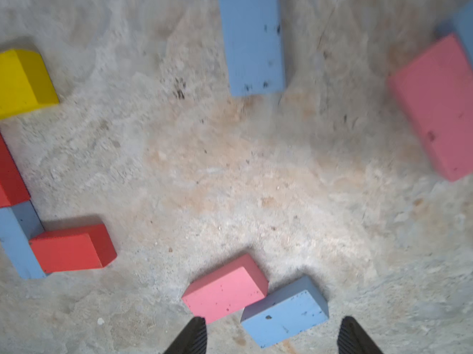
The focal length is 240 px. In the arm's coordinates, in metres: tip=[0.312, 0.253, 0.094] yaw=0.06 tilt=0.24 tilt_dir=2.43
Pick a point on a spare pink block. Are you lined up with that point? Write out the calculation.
Spare pink block: pixel (226, 288)
Spot straight below the gripper: (292, 231)
Gap right in the image ≈ -0.046 m
Gap up in the image ≈ -0.040 m
Image right, in the arm's axes = (cos(yaw), sin(yaw)) = (cos(0.06), sin(0.06)) = (0.998, 0.060)
Image up, in the arm's axes = (-sin(yaw), cos(yaw)) = (-0.060, 0.998)
Move = gap right * image right + gap up * image up = -0.046 * (0.998, 0.060) + (-0.040) * (-0.060, 0.998) = (-0.044, -0.043) m
Target = tip + move = (0.312, 0.253) + (-0.044, -0.043) = (0.268, 0.210) m
Distance to move = sqrt((-0.044)^2 + (-0.043)^2) = 0.062 m
Lined up (within 0.02 m)? 0.062 >= 0.02, so no
